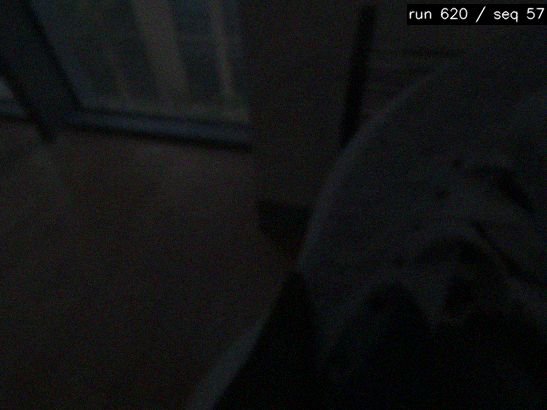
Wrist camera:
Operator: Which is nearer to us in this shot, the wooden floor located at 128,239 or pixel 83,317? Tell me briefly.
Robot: Closer: pixel 83,317
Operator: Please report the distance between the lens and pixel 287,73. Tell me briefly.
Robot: Approximately 563 mm.
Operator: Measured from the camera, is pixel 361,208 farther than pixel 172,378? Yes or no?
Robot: no
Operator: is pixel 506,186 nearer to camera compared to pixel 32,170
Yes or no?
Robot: yes
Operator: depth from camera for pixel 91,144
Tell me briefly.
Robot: Estimated at 1250 mm.
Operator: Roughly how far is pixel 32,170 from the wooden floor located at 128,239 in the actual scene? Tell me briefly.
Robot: 547 mm
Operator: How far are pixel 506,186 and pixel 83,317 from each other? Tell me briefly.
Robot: Roughly 861 mm.
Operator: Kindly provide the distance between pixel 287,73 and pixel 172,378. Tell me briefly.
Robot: Approximately 599 mm.
